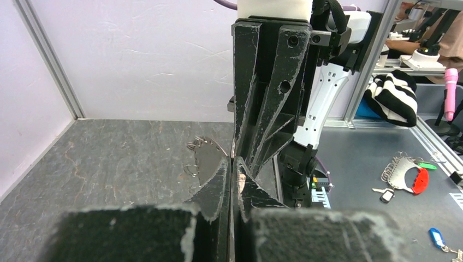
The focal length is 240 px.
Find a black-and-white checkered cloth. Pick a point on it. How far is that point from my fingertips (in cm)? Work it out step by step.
Where the fingertips would meet: pixel (232, 161), depth ~ 14.9 cm
Black-and-white checkered cloth: pixel (390, 96), depth ~ 79.3 cm
Ahead = object depth - fingertip depth = 79.3 - 14.9 = 64.4 cm
Right of the fingertips ~ 52.7 cm
Down from the fingertips ~ -13.7 cm
Straight-line distance = sqrt(ahead**2 + right**2 + down**2) = sqrt(64.4**2 + 52.7**2 + (-13.7)**2) = 84.3 cm
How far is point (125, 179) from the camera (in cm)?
65.5
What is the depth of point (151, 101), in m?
0.860
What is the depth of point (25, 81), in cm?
68.4
